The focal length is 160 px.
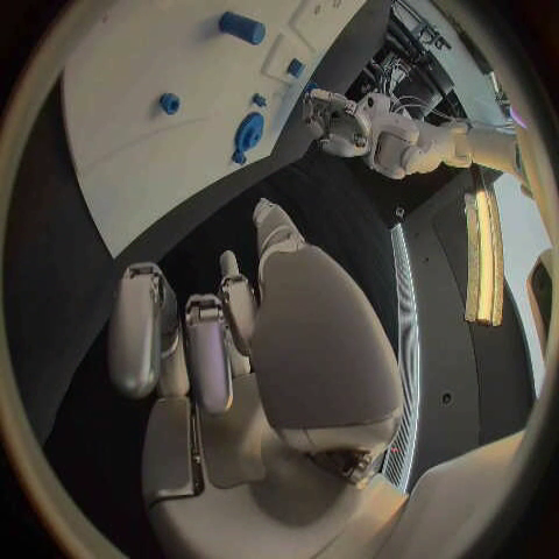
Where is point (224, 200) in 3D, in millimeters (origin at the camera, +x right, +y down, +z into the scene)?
(-124, -153, 351)

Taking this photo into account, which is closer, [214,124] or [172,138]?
[172,138]

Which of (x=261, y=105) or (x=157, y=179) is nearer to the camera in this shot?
(x=157, y=179)

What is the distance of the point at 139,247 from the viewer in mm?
177

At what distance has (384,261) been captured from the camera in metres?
1.614

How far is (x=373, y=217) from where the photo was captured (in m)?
1.906

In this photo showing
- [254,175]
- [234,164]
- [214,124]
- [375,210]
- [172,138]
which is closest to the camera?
[172,138]

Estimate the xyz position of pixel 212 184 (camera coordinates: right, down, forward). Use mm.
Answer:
(-118, -143, 261)

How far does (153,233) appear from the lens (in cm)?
19.3

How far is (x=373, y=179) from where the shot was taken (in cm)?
198.2

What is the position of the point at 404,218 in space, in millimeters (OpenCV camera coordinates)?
(2137, -809, 1996)

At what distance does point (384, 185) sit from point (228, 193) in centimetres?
264.7

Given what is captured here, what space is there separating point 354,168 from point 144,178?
2.685 m

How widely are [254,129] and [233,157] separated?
5.6 centimetres

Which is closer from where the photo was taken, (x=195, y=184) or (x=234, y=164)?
(x=195, y=184)

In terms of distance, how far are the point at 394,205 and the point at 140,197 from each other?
9.602ft

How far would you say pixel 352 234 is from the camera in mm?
1421

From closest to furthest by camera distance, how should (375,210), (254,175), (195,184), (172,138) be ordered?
(172,138) < (195,184) < (254,175) < (375,210)

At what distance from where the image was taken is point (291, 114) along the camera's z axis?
0.297 m

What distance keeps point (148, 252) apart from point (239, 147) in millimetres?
204

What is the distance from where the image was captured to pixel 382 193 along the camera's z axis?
2.002m

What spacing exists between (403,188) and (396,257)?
1006 millimetres

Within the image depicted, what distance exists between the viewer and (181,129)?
0.116 metres
